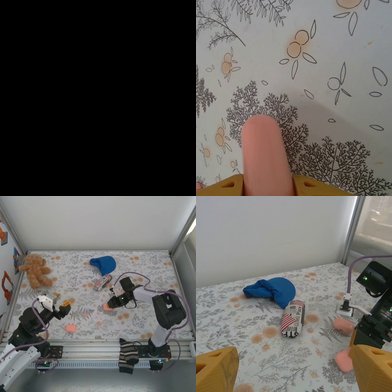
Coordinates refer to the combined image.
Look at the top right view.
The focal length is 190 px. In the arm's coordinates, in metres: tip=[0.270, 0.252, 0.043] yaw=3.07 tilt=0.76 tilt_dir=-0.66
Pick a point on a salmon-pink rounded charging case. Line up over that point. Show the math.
Salmon-pink rounded charging case: pixel (265, 164)
Going straight down, the gripper lands at: (299, 169)
Gap right in the image ≈ 0.006 m (measured parallel to the ground, though from here the point appears left of the landing spot)
Gap up in the image ≈ 0.014 m
Image right, in the arm's axes = (cos(yaw), sin(yaw)) = (cos(3.07), sin(3.07)) = (-0.997, 0.072)
Image up, in the arm's axes = (-sin(yaw), cos(yaw)) = (-0.072, -0.997)
Move = gap right · image right + gap up · image up = 0.006 · (-0.997, 0.072) + 0.014 · (-0.072, -0.997) = (-0.007, -0.014) m
Target = tip + move = (0.270, 0.252) + (-0.007, -0.014) = (0.263, 0.238) m
Length of the move = √((-0.007)² + (-0.014)²) = 0.016 m
Lined up before moving (within 0.02 m)? 0.016 < 0.02, so yes
